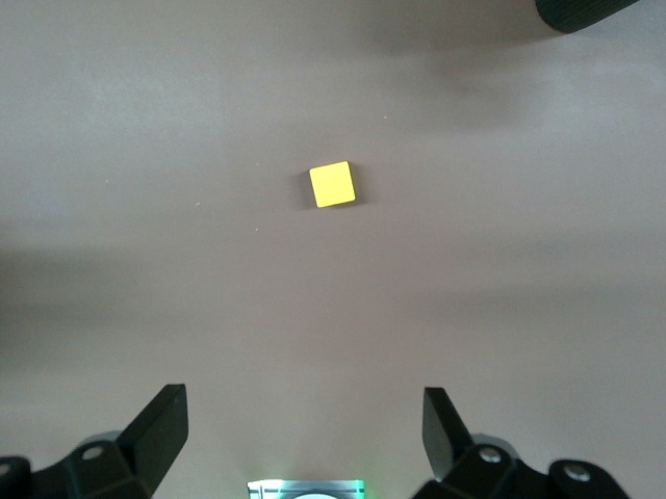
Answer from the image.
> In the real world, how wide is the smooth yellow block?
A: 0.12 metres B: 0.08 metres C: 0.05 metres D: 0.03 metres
C
